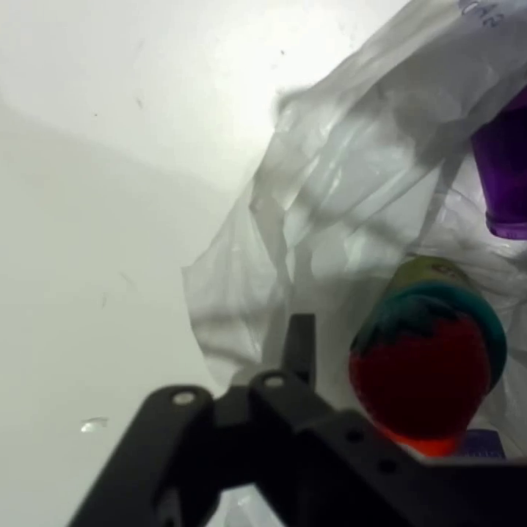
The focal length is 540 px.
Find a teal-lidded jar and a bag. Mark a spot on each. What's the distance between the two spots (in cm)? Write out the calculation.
Teal-lidded jar: pixel (455, 292), depth ~ 18.0 cm
Bag: pixel (353, 181), depth ~ 16.7 cm
Gap in the image plane ~ 4.9 cm
Depth gap = 18.0 - 16.7 = 1.3 cm
Distance = sqrt(gap in the image plane**2 + depth gap**2) = sqrt(4.9**2 + 1.3**2) = 5.1 cm
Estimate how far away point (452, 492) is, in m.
0.078
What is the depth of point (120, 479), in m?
0.089
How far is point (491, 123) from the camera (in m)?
0.178
